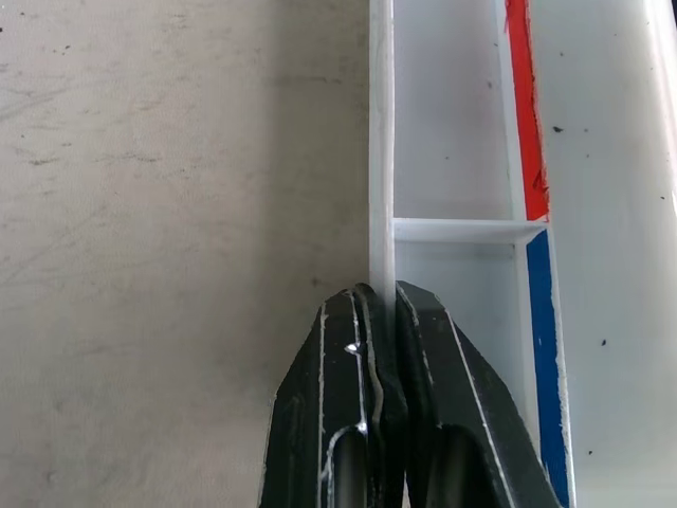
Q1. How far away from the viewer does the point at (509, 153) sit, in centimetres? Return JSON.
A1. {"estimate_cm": 11.4}

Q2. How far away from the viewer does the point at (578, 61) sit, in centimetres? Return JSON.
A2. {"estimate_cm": 12.0}

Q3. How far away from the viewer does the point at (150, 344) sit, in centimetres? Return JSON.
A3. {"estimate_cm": 9.7}

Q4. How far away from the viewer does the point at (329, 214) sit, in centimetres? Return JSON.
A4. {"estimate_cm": 10.7}

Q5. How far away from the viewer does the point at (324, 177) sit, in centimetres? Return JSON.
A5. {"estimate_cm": 11.0}

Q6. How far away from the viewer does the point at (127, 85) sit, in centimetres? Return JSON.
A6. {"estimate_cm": 11.3}

